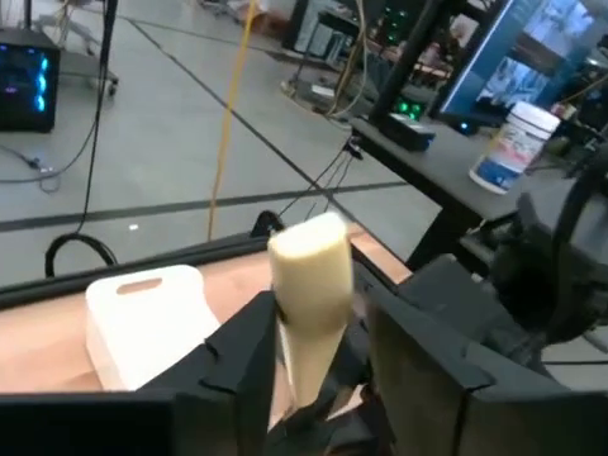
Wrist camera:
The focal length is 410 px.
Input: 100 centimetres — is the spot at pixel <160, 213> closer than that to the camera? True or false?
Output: False
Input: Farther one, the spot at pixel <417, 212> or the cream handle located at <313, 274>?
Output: The spot at pixel <417, 212>
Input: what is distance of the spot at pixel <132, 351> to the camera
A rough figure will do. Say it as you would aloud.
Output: Thirty-nine centimetres
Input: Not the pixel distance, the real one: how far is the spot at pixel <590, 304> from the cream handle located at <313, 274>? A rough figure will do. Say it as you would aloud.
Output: Twenty centimetres
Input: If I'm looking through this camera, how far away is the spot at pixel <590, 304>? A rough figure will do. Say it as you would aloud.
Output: Twenty-two centimetres
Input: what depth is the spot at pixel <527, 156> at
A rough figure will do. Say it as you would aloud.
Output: One hundred two centimetres
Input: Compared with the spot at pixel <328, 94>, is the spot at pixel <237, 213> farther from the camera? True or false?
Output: False
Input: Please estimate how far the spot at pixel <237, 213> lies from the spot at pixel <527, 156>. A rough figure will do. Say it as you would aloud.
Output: One hundred sixty-five centimetres
